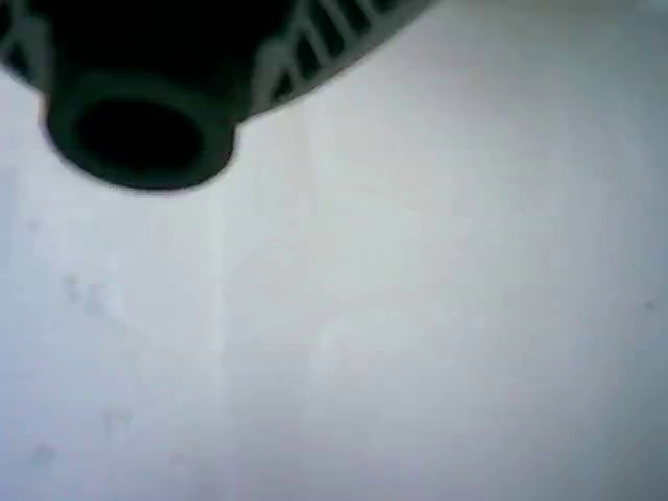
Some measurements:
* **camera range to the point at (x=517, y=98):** 20 cm
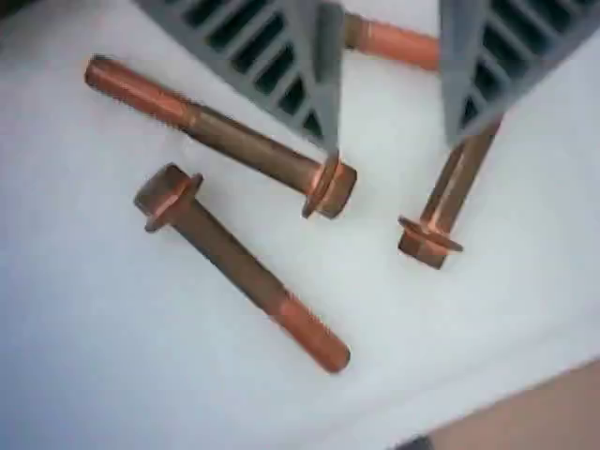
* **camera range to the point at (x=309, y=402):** 22 cm
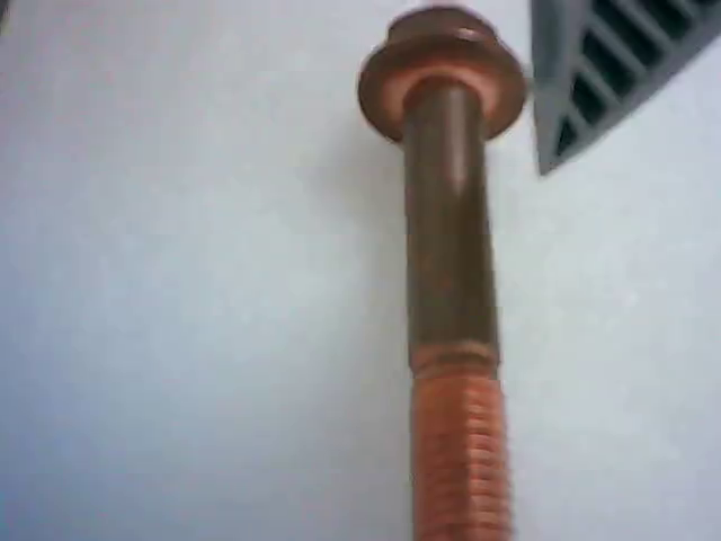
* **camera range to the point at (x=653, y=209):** 12 cm
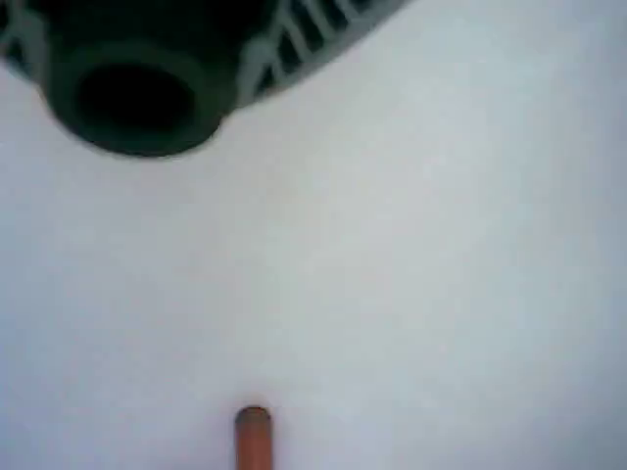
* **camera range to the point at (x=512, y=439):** 19 cm
